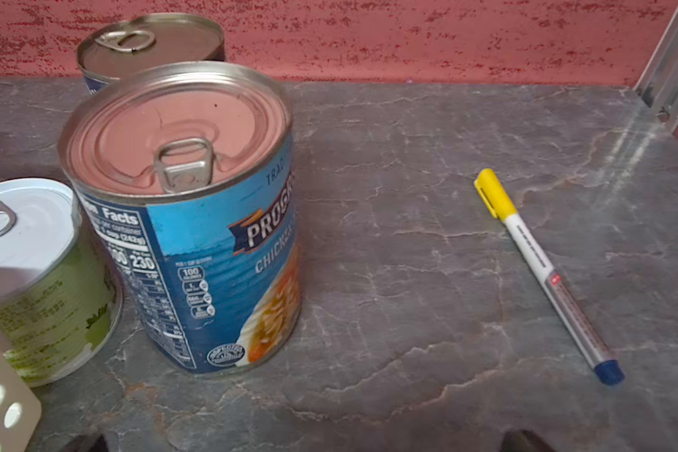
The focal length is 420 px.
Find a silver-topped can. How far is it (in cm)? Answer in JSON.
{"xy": [139, 43], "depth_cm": 21.9}
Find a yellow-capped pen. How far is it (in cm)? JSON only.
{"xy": [488, 186], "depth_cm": 28.1}
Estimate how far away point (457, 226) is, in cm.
27.0
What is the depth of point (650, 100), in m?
0.40
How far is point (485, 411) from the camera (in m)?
0.19
